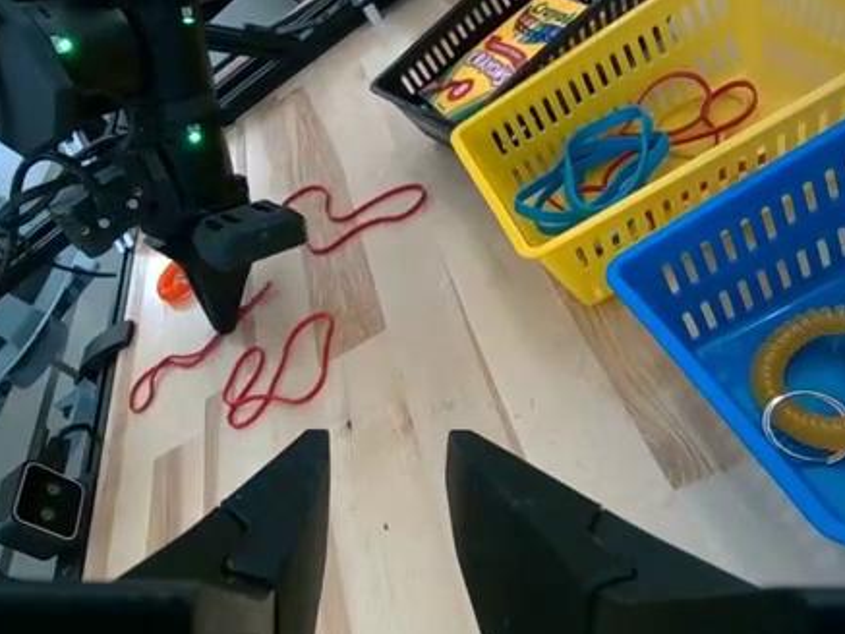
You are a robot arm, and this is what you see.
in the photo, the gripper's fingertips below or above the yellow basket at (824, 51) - Below
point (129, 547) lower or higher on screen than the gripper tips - Lower
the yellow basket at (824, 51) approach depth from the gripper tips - 7 inches
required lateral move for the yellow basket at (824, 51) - Right
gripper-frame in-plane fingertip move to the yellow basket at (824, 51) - 8 inches right; 3 inches up
